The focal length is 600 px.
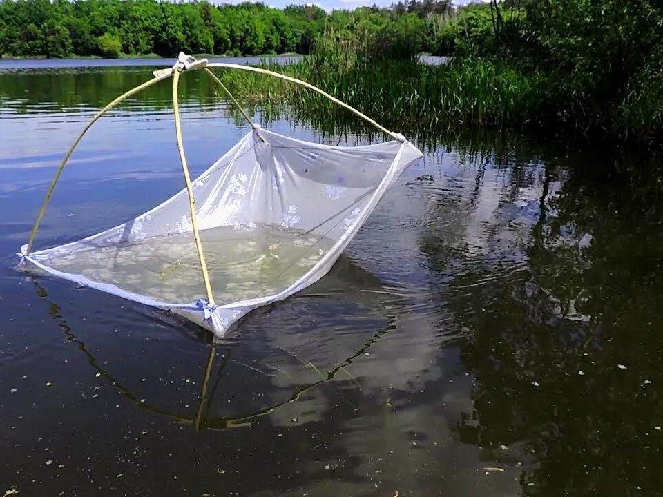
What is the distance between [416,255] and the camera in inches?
184

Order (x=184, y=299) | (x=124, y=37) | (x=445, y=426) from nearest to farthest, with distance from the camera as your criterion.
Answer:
1. (x=445, y=426)
2. (x=184, y=299)
3. (x=124, y=37)

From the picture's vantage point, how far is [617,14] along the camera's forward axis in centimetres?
854

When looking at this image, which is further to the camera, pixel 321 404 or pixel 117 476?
pixel 321 404

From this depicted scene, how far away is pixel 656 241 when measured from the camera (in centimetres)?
513

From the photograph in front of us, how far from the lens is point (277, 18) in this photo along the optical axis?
2810 inches

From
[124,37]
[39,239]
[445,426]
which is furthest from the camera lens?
[124,37]

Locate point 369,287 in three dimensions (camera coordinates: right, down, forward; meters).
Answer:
(0.25, 0.27, 4.11)

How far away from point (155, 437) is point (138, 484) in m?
0.28

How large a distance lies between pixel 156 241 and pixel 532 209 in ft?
11.8

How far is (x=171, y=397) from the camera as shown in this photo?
9.19ft

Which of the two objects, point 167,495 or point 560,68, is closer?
point 167,495

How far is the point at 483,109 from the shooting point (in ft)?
35.6

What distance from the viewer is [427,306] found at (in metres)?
3.82

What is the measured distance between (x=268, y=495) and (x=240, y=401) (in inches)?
25.1

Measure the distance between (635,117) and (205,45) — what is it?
2418 inches

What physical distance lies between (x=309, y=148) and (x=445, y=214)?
1.63m

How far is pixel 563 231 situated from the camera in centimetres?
532

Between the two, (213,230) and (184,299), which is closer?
(184,299)

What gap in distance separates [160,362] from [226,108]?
473 inches

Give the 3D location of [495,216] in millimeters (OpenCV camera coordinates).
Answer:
(1538, -302, 5735)

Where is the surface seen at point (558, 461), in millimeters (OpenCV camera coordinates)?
(905, 851, 2448)

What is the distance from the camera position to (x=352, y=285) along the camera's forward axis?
13.6 ft
